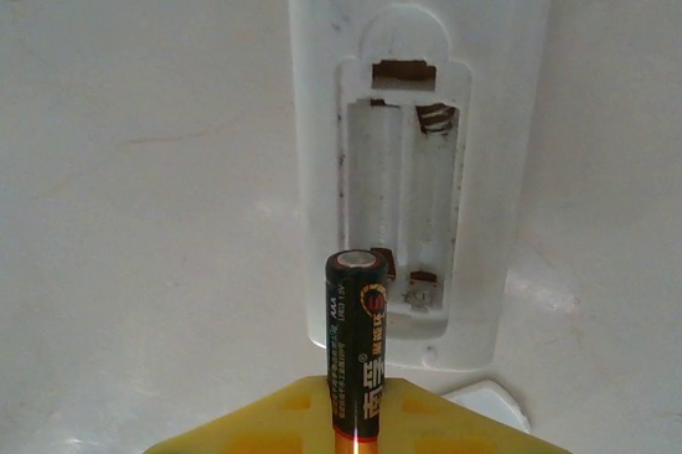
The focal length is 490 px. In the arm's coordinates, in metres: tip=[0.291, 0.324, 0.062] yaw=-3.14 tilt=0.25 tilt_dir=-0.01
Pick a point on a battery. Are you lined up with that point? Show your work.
Battery: pixel (355, 355)
Spot straight below the gripper: (385, 325)
Error right in the image ≈ 0.001 m
Error up in the image ≈ 0.019 m (as if seen from straight overhead; perspective puts the point's pixel below the landing spot)
Image right, in the arm's axes = (cos(yaw), sin(yaw)) = (cos(-3.14), sin(-3.14)) = (-1.000, -0.002)
Image up, in the arm's axes = (-sin(yaw), cos(yaw)) = (0.002, -1.000)
Move = error right × image right + error up × image up = 0.001 × (-1.000, -0.002) + 0.019 × (0.002, -1.000) = (-0.001, -0.019) m
New position = tip + move = (0.291, 0.324) + (-0.001, -0.019) = (0.290, 0.305) m
Distance to move = √((-0.001)² + (-0.019)²) = 0.019 m
Lined up (within 0.02 m)? 0.019 < 0.02, so yes
